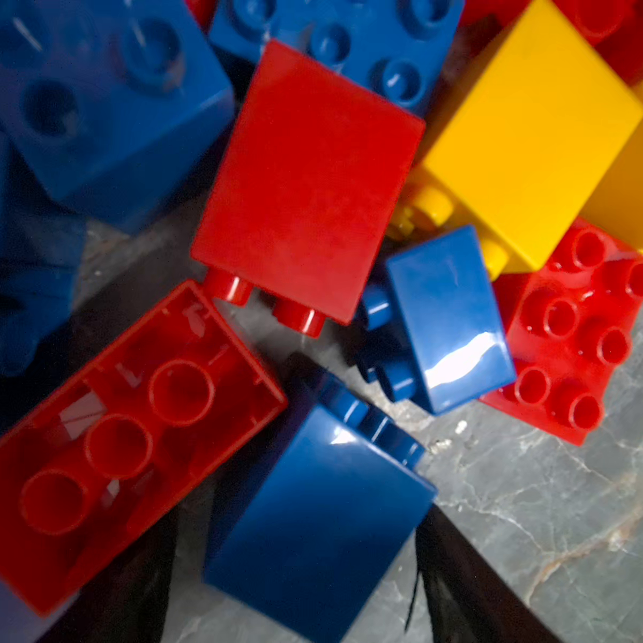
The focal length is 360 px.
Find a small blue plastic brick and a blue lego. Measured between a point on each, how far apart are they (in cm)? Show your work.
Small blue plastic brick: pixel (433, 353), depth ≈ 7.0 cm
Blue lego: pixel (322, 501), depth ≈ 6.9 cm
Difference across the image ≈ 3.4 cm
Depth difference = 7.0 - 6.9 = 0.1 cm
Straight-line distance = √(difference across the image² + depth difference²) = √(3.4² + 0.1²) = 3.4 cm
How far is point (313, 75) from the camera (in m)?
0.063
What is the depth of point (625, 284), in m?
0.085
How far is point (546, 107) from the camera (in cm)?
7.0
